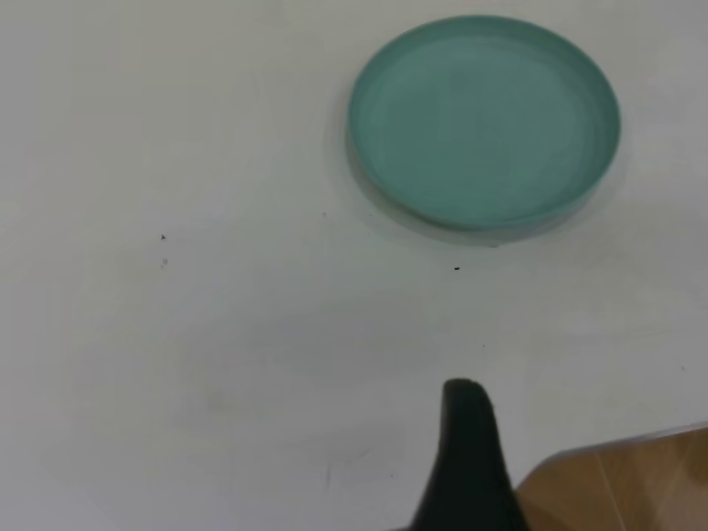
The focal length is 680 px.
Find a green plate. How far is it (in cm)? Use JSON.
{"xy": [485, 121], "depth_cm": 53.0}
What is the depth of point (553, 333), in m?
0.451
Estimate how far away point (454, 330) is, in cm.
45.4
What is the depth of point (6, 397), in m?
0.445
